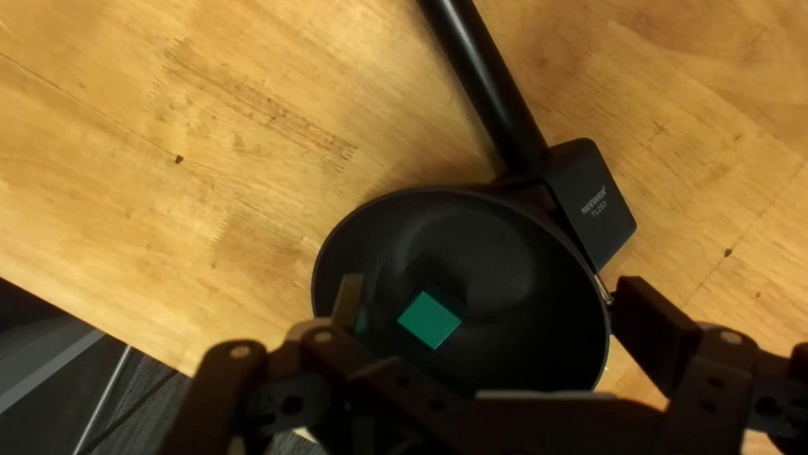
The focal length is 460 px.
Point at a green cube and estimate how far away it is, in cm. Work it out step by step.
Position in the image: (427, 320)
Edges: (409, 305), (447, 336)
Apparent size = sqrt((447 - 409)**2 + (336 - 305)**2) = 49 px
Physical size ~ 3.2 cm
Depth = focal length * physical size / apparent size = 460 * 3.2 / 49 = 30.0 cm
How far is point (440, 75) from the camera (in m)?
0.301
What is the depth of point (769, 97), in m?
0.303
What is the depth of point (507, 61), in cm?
29.9
